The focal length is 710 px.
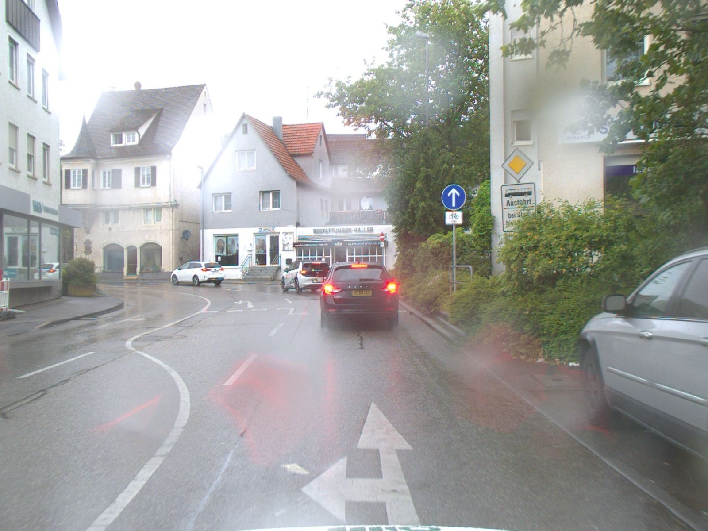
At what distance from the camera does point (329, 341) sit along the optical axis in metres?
13.8

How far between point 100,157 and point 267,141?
14579 millimetres

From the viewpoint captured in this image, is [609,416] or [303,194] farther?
[303,194]

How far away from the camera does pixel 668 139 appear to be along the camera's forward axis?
10436mm

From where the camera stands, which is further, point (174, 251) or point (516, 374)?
point (174, 251)

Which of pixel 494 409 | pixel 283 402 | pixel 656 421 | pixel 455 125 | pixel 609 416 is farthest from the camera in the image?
pixel 455 125

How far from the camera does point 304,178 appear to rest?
176 feet

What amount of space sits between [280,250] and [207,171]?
42.7 ft

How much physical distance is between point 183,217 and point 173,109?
31.0 ft

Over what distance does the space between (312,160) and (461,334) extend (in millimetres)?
43240

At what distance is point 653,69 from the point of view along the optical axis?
27.6ft

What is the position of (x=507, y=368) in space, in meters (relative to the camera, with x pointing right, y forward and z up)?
(2.22, 10.34, -1.42)

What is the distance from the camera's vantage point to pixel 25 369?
10.9 m

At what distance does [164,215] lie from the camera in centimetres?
5490

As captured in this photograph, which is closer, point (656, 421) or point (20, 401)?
point (656, 421)

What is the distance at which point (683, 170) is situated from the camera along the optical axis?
8.78m

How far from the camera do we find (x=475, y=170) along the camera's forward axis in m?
31.9

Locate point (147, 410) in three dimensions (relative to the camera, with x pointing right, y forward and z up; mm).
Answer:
(-2173, 7492, -1455)

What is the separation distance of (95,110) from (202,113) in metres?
9.71

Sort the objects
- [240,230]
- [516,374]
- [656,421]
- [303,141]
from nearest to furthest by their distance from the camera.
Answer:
[656,421] < [516,374] < [240,230] < [303,141]

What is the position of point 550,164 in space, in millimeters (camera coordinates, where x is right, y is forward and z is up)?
(4241, 15477, 2085)

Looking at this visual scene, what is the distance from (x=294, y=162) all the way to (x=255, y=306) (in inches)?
1244

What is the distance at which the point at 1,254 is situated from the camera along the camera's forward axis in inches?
869
